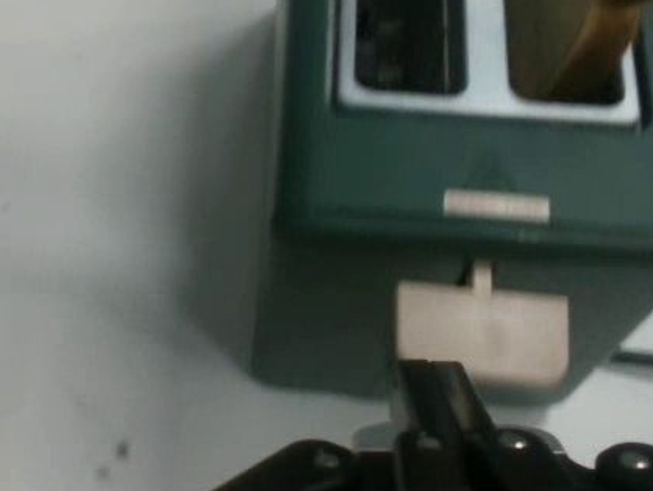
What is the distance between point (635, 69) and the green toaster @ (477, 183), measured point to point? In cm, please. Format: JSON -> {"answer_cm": 7}
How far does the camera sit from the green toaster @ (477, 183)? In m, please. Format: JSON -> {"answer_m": 0.28}
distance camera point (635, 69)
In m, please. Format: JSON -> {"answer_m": 0.31}
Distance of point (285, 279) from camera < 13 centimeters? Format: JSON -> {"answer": false}
